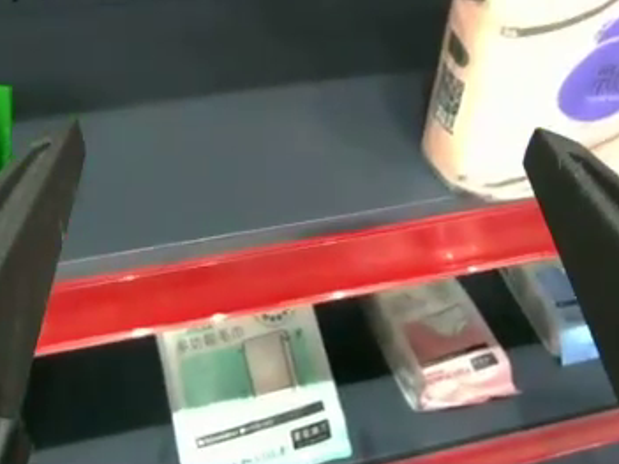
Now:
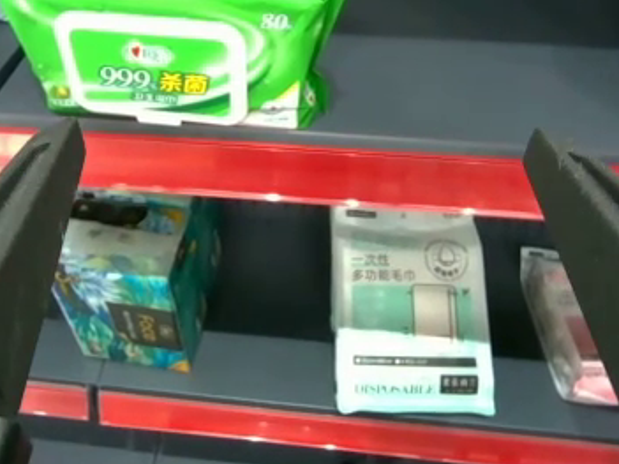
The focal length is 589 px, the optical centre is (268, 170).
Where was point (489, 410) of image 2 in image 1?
[346, 451]
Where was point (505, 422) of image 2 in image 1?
[363, 455]
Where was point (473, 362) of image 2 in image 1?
[320, 406]
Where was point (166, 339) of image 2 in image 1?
out of view
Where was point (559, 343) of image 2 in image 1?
[400, 353]
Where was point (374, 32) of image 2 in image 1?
[113, 102]
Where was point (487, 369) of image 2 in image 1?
[335, 408]
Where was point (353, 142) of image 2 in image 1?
[83, 268]
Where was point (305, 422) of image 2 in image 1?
out of view
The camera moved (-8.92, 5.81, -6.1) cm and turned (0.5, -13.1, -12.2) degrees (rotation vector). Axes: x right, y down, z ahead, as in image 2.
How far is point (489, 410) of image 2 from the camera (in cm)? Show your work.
In image 1: (346, 451)
Lens distortion: small
With the camera's turn undone = (346, 451) rotated by (-0.5, 13.1, 12.2) degrees = (423, 496)
Parallax in y = 496 - 410 = 86 px
Pixels from centre = 496 - 170 = 326 px
Depth = (focal length * move down - pixels from centre * move ahead) / parallax = (589 * 5.81 - 326 * (-6.1)) / 86 = (3422.09 - (-1988.6)) / 86 = 5410.69 / 86 = 62.9 cm
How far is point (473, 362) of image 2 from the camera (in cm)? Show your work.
In image 1: (320, 406)
Lens distortion: small
With the camera's turn undone = (320, 406) rotated by (-0.5, 13.1, 12.2) degrees = (405, 442)
Parallax in y = 442 - 362 = 80 px
Pixels from centre = 442 - 170 = 272 px
Depth = (focal length * move down - pixels from centre * move ahead) / parallax = (589 * 5.81 - 272 * (-6.1)) / 80 = (3422.09 - (-1659.2)) / 80 = 5081.29 / 80 = 63.5 cm
